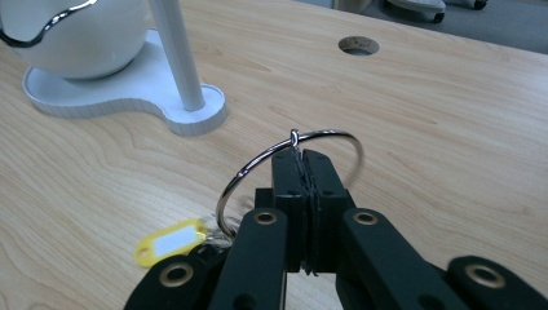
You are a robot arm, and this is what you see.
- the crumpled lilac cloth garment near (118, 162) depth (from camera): not in view
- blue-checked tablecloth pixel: not found
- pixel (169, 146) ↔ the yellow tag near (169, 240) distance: 3.5 in
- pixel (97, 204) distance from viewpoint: 8.2 in
